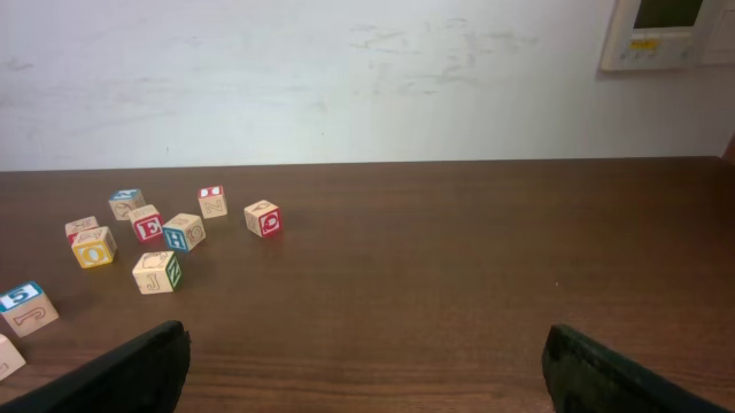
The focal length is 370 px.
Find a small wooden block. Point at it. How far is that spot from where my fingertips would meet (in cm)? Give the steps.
Where the fingertips would meet: pixel (363, 341), depth ≈ 9.5 cm
Small wooden block: pixel (264, 223), depth ≈ 43.8 cm
Ahead = object depth - fingertip depth = 43.8 - 9.5 = 34.3 cm
Right of the fingertips ≈ -11.7 cm
Down from the fingertips ≈ -1.4 cm
Straight-line distance = sqrt(ahead^2 + right^2 + down^2) = sqrt(34.3^2 + (-11.7)^2 + (-1.4)^2) = 36.3 cm
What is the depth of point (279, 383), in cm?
27.4
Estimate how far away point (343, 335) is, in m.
0.31
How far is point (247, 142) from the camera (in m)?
0.62
